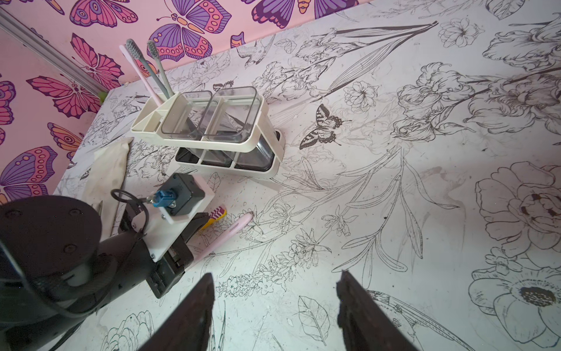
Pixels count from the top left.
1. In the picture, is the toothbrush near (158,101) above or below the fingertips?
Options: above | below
above
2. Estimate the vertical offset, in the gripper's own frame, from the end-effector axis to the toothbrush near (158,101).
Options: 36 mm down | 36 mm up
36 mm up
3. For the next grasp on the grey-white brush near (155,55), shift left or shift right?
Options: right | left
left
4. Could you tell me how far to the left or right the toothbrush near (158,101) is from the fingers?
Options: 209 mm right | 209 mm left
209 mm left
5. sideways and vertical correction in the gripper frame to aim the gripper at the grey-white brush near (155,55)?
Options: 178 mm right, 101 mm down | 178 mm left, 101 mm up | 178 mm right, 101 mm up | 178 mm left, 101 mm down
178 mm left, 101 mm up
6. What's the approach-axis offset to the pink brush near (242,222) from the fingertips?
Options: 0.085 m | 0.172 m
0.172 m
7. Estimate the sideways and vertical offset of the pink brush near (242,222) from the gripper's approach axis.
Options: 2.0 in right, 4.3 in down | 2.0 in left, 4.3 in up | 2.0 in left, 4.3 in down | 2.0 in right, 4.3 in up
2.0 in left, 4.3 in down
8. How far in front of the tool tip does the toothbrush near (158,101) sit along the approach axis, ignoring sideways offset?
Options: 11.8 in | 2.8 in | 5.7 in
11.8 in
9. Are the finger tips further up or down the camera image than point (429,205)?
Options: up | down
down
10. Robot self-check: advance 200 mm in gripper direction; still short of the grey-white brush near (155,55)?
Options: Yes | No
Yes
